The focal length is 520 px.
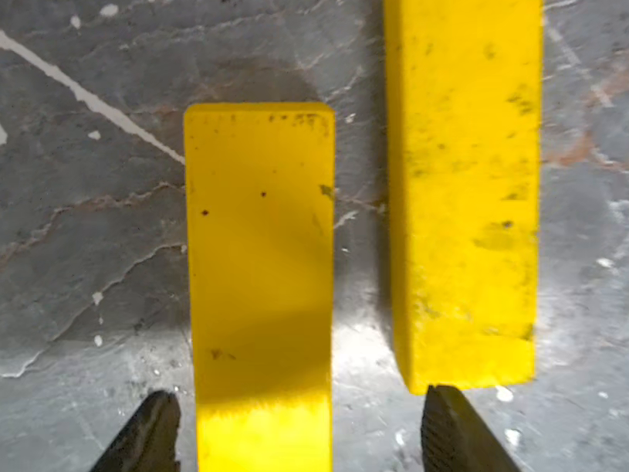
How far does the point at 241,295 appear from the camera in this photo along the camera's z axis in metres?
0.11

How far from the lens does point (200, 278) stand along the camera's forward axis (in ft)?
0.35

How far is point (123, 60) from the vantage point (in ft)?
0.34

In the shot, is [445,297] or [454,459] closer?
[454,459]

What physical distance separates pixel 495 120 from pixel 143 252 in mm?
81

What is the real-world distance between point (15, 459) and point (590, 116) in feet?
0.51

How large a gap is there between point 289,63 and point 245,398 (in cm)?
6.7

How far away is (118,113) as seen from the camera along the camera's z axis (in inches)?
4.26

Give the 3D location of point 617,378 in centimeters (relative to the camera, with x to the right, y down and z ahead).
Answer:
(7.8, 3.3, 14.5)

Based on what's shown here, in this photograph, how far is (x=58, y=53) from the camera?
103 mm

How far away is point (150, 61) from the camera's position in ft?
0.35

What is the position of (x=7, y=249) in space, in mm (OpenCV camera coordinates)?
(-68, 2, 115)

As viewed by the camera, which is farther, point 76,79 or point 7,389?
point 7,389

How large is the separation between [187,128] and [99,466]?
5.3 cm

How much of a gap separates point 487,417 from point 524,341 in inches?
1.26

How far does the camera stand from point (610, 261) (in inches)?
5.28

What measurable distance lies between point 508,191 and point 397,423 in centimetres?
6.4

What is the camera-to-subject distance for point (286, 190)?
0.10m

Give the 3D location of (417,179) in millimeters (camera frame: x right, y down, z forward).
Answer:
(21, -12, 106)

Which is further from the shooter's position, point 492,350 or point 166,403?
point 492,350

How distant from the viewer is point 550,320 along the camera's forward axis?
13.7 cm
